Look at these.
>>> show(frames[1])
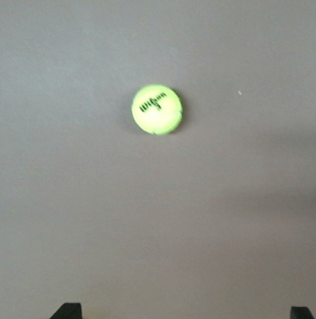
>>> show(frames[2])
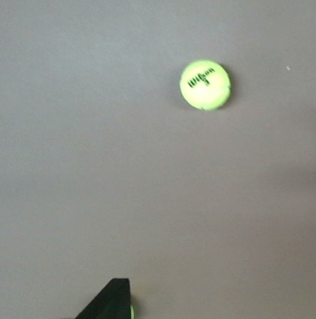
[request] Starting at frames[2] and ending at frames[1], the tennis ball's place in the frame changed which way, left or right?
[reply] Left.
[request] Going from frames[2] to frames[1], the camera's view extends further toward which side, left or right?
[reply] Right.
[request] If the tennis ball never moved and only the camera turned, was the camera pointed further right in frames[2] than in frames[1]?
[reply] No.
